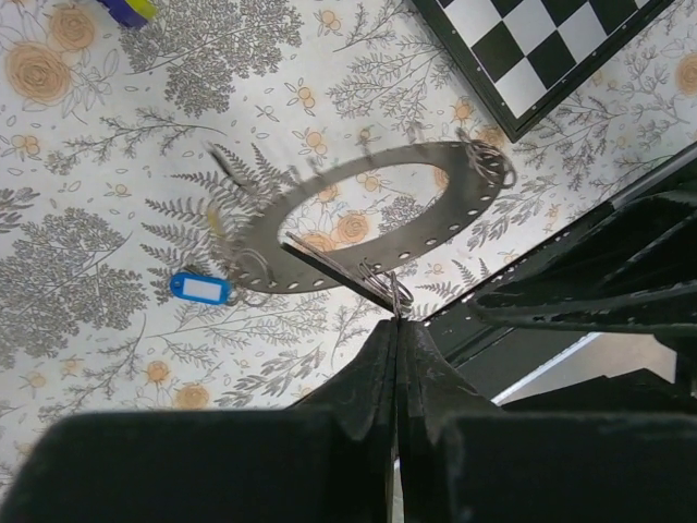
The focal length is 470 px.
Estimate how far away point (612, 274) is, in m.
0.144
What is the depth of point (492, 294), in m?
0.154
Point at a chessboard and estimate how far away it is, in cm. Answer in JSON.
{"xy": [528, 46], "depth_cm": 39.1}
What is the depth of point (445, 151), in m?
0.421
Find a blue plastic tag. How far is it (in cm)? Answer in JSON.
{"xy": [195, 288], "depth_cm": 39.6}
